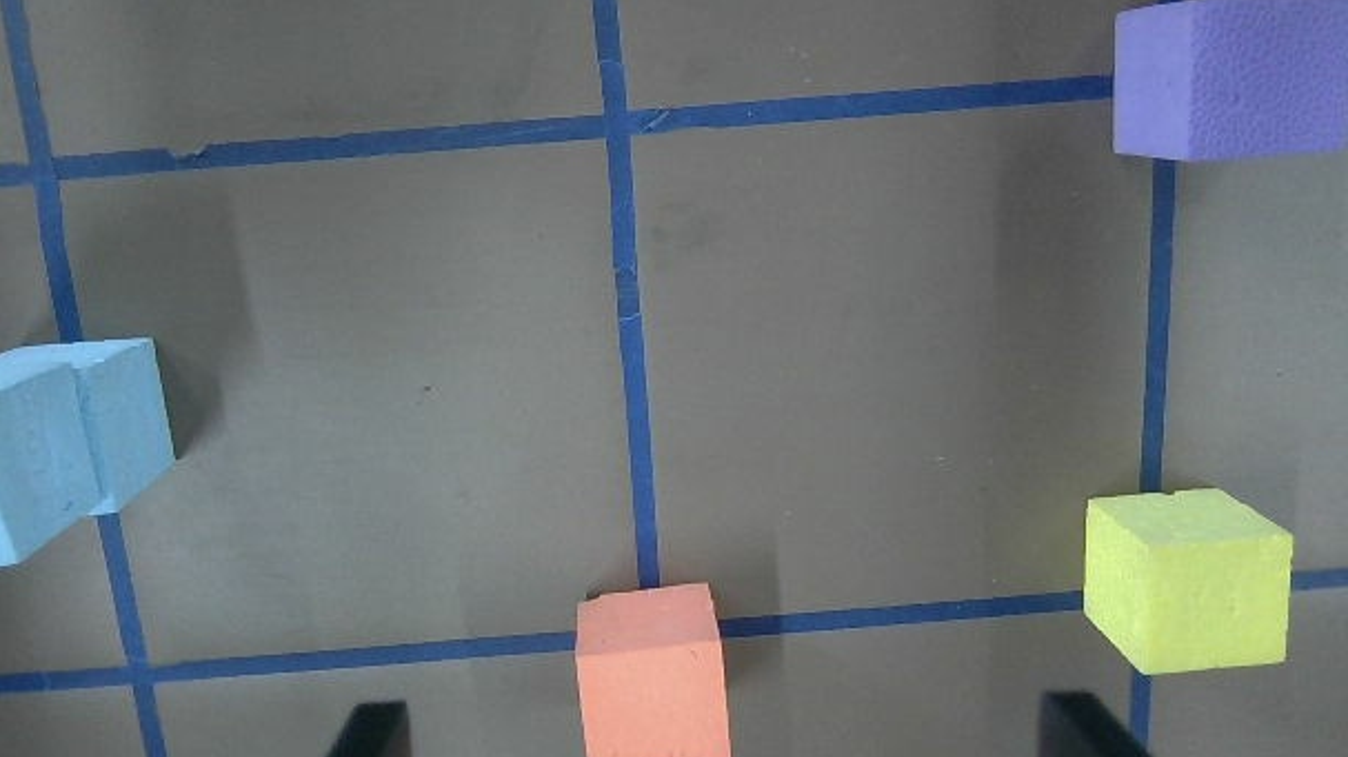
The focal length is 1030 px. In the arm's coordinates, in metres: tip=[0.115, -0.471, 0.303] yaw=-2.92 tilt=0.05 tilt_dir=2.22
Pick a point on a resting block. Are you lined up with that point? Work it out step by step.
Resting block: pixel (1222, 76)
Going straight down, the gripper lands at: (655, 369)
Error right in the picture: about 0.209 m
Error up in the picture: about 0.116 m
Picture right, in the arm's axes = (cos(yaw), sin(yaw)) = (cos(-2.92), sin(-2.92)) = (-0.976, -0.220)
Picture up, in the arm's axes = (-sin(yaw), cos(yaw)) = (0.220, -0.976)
Move = error right * picture right + error up * picture up = 0.209 * (-0.976, -0.220) + 0.116 * (0.220, -0.976) = (-0.178, -0.159) m
New position = tip + move = (0.115, -0.471) + (-0.178, -0.159) = (-0.063, -0.630) m
Length of the move = sqrt((-0.178)^2 + (-0.159)^2) = 0.239 m
Lined up (within 0.02 m)? 0.239 >= 0.02, so no
